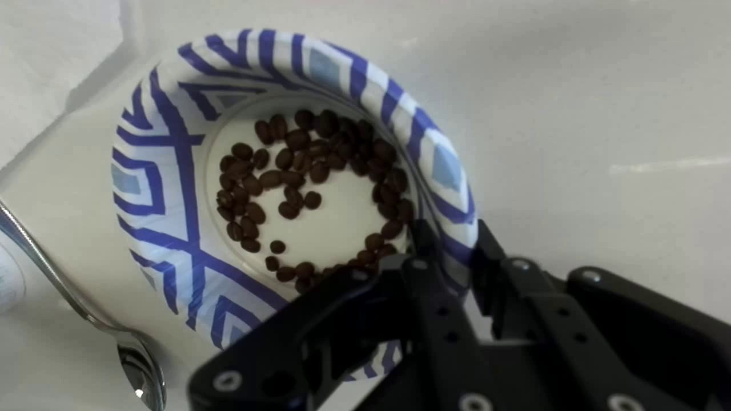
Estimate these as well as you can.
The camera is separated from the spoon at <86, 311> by ten inches.
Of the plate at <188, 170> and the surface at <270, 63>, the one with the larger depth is the plate at <188, 170>.
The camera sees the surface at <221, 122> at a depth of seven inches.
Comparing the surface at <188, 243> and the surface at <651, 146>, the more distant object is the surface at <188, 243>.
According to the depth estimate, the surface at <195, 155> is seven inches from the camera.
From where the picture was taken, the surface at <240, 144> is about seven inches away.
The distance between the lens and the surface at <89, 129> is eight inches.
